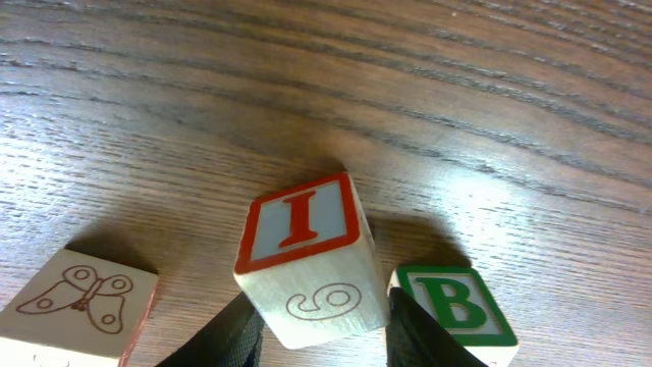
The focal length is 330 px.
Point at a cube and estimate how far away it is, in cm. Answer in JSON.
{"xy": [307, 273], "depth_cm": 7.2}
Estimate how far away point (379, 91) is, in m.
0.082
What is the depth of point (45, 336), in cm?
8.4
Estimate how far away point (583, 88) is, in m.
0.084
